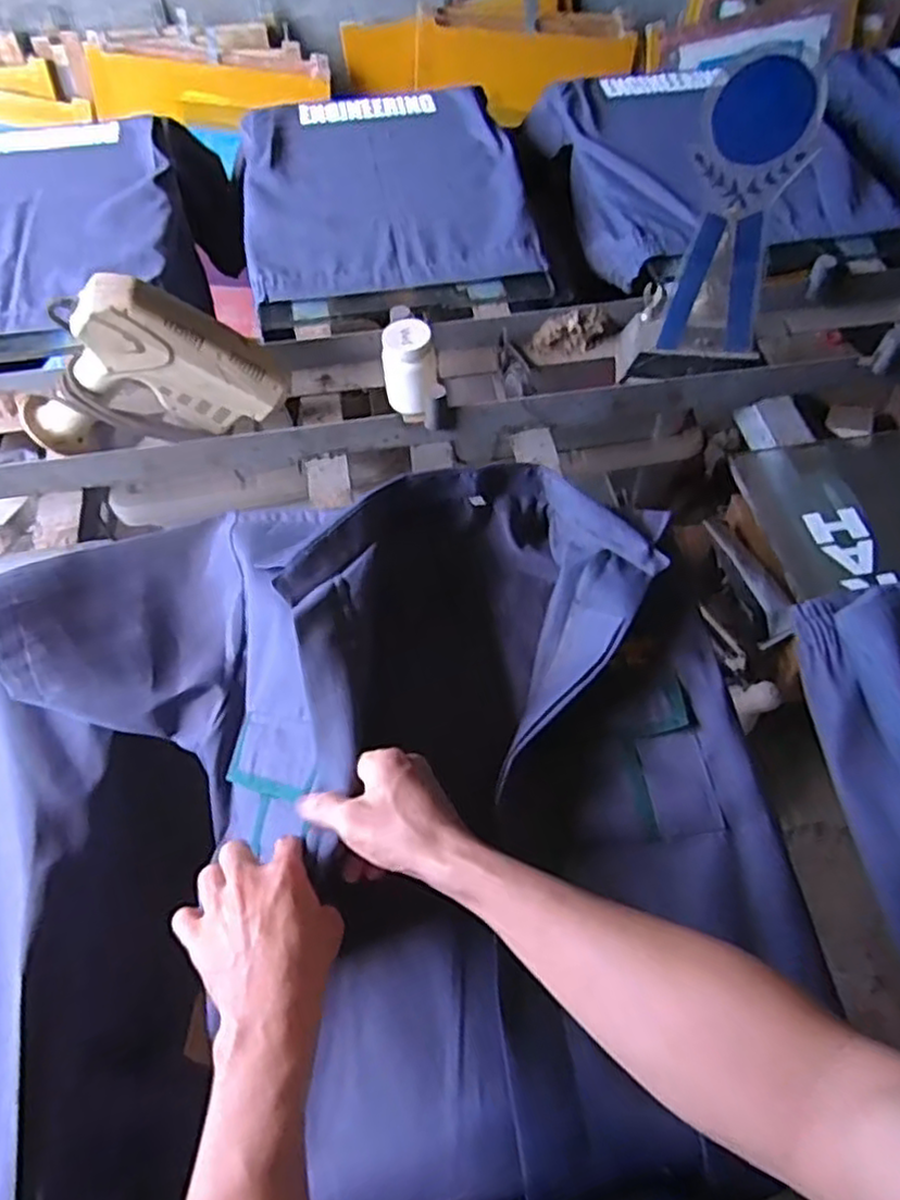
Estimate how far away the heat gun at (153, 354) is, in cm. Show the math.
Opposite edges: (27, 396), (288, 394)
Actual size ≈ 28.4 cm
Size in pixels = sqrt((288 - 27)^2 + (396 - 394)^2) = 261 px
Focal length ≈ 730 px
Depth = focal length * actual size / size in pixels = 730 * 28.4 / 261 = 79.4 cm
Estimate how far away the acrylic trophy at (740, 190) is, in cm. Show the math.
Opposite edges: (786, 49), (674, 355)
Actual size ≈ 34.1 cm
Size in pixels = sqrt((786 - 674)^2 + (355 - 49)^2) = 326 px
Depth = focal length * actual size / size in pixels = 730 * 34.1 / 326 = 76.4 cm
